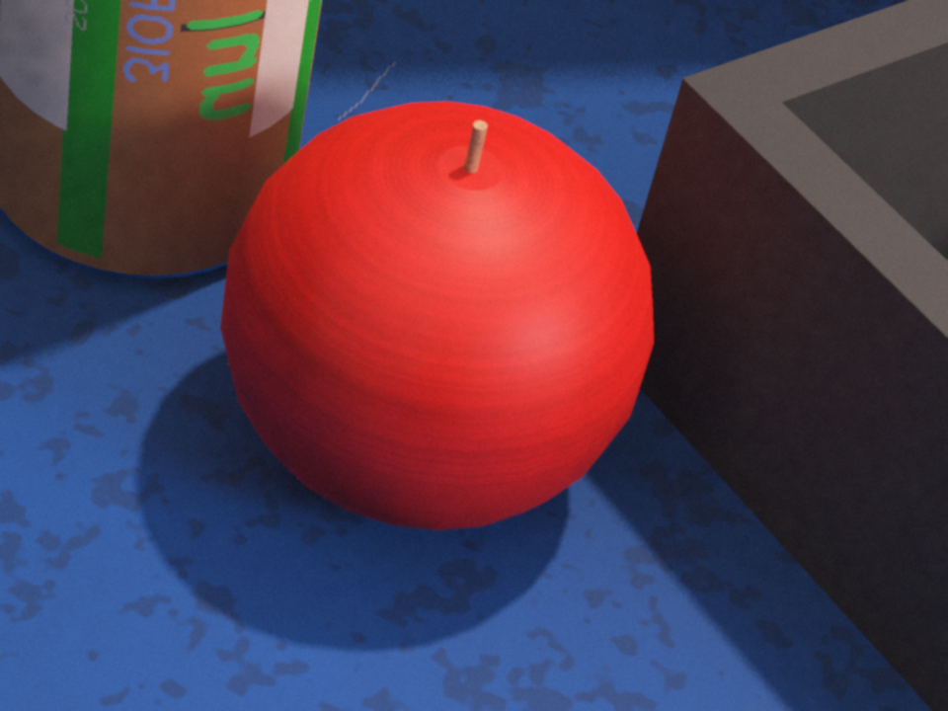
Prompt: i need the depth for the spot at (124, 278)
Answer in millimetres. Answer in a sentence.
Response: Measured from the camera, the spot at (124, 278) is 494 mm away.

Prompt: The spot at (170, 276) further away than the spot at (429, 423)? Answer yes or no.
Response: yes

Prompt: Am I right that the spot at (917, 337) is closer to the camera than the spot at (610, 155), or not? Answer yes or no.
Response: yes

Prompt: how far away is the spot at (579, 182) from the camera in this shot
Answer in millimetres. Answer in a sentence.
Response: Relative to the camera, the spot at (579, 182) sits at a depth of 431 mm.

Prompt: Report the depth value at the spot at (137, 165). Answer in millimetres. Answer in a sentence.
Response: The camera's distance to the spot at (137, 165) comes out to 466 mm.

